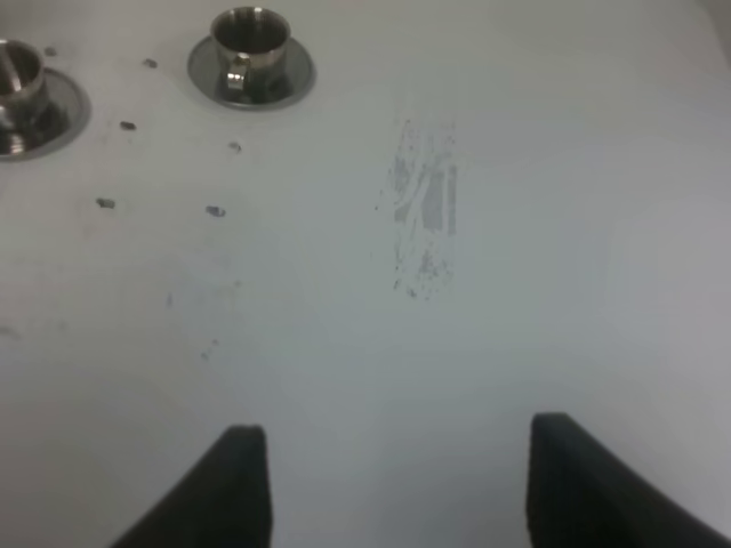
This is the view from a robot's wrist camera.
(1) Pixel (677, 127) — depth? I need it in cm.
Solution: 58.3
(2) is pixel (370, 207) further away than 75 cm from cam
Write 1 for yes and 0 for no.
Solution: 0
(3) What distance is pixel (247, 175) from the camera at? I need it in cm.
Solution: 50.8
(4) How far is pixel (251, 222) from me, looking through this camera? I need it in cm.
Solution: 48.2
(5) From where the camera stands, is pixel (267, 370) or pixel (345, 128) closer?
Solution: pixel (267, 370)
